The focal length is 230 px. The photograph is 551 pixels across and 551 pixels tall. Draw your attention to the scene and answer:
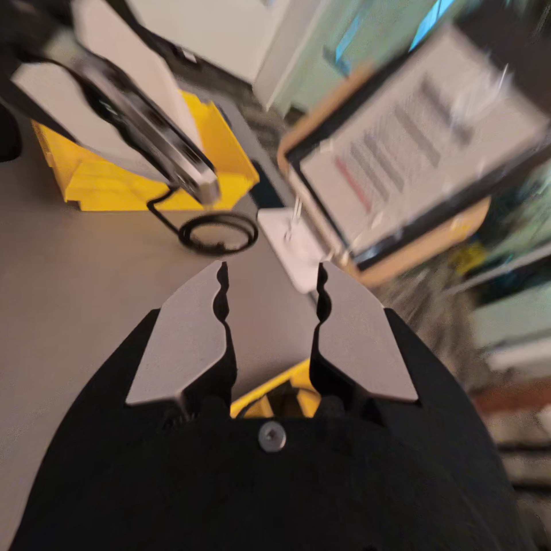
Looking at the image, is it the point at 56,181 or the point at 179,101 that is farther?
the point at 56,181

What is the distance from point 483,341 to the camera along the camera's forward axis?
3390mm

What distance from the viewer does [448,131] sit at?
0.354 m

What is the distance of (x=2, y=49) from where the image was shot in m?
0.131

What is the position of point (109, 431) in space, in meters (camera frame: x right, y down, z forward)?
(-0.039, 0.037, 0.055)

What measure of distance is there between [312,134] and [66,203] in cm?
42.2

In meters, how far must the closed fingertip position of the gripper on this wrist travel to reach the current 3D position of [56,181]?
0.382

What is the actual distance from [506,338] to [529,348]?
0.234 m

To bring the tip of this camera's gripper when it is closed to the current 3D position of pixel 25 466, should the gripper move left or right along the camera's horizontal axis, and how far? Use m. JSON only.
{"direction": "left", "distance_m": 0.214}

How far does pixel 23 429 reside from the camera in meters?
0.208

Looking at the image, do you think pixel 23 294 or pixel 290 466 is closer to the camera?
pixel 290 466

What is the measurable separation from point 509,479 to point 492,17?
11.029 ft

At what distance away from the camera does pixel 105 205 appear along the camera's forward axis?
1.095ft

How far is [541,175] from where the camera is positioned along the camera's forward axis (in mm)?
4182

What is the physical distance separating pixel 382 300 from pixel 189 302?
8.184 ft

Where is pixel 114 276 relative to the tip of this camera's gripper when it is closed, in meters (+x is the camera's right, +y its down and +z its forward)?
(-0.217, 0.009, 0.168)

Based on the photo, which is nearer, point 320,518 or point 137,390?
point 320,518

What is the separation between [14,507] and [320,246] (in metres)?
0.651

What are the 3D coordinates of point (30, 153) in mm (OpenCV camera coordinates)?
(-348, -173, 328)

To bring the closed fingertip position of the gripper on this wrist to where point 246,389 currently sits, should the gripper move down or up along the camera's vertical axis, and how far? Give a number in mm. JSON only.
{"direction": "down", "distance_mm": 177}

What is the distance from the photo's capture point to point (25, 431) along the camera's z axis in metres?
0.208

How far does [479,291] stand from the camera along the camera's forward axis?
190.73 inches

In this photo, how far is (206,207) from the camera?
47.4 cm

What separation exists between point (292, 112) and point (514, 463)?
16.786 feet

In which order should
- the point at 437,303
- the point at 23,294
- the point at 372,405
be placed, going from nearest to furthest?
the point at 372,405
the point at 23,294
the point at 437,303

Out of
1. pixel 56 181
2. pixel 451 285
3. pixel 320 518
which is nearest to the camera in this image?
pixel 320 518

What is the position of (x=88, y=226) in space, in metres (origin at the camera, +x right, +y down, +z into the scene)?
(-0.263, -0.069, 0.325)
